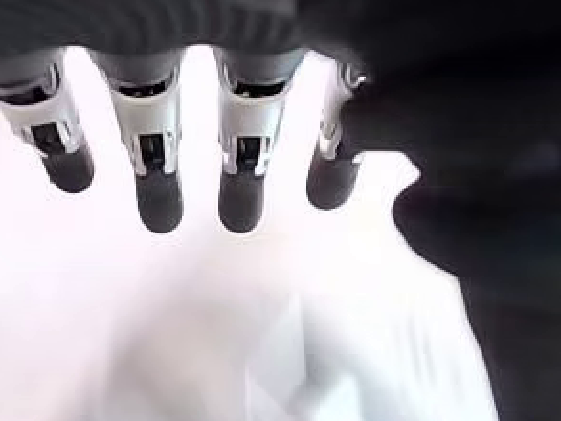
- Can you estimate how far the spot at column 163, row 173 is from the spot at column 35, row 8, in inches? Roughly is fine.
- 3 in.
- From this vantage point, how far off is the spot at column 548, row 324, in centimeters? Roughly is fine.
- 7 cm.
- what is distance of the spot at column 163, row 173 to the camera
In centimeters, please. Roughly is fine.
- 16 cm.
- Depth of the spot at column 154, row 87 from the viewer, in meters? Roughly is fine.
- 0.11 m.
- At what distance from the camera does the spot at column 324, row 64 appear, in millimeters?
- 264 mm.
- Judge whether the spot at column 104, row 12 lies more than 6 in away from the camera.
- No.
